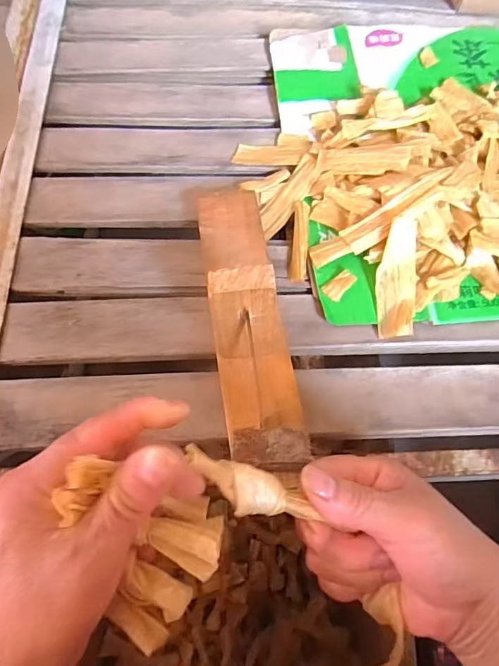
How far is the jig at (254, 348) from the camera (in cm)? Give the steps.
Endpoints: (223, 190), (278, 472)
Real span ≈ 22.2 cm
Span in pixels = √((278 − 223)² + (472 − 190)²) = 287 px
Focal length ≈ 470 px
Depth = focal length × real span / span in pixels = 470 × 22.2 / 287 = 36.4 cm
